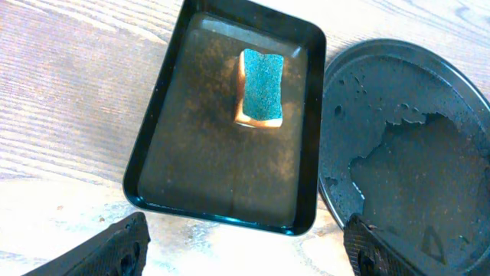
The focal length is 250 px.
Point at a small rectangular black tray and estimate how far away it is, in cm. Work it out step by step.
Pixel: (217, 171)
Endpoints: (152, 97), (319, 126)
Size in pixels = sqrt((319 - 152)^2 + (126 - 97)^2) = 169 px
True size ≈ 18.8 cm
Distance from the camera = focal length * true size / size in pixels = 250 * 18.8 / 169 = 27.8 cm
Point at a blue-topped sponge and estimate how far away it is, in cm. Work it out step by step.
Pixel: (259, 110)
Endpoints: (238, 87), (280, 90)
Size in pixels = sqrt((280 - 238)^2 + (90 - 87)^2) = 42 px
True size ≈ 5.0 cm
Distance from the camera = focal length * true size / size in pixels = 250 * 5.0 / 42 = 29.8 cm
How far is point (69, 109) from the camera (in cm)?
25.5
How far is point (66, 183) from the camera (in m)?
0.23
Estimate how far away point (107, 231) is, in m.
0.07
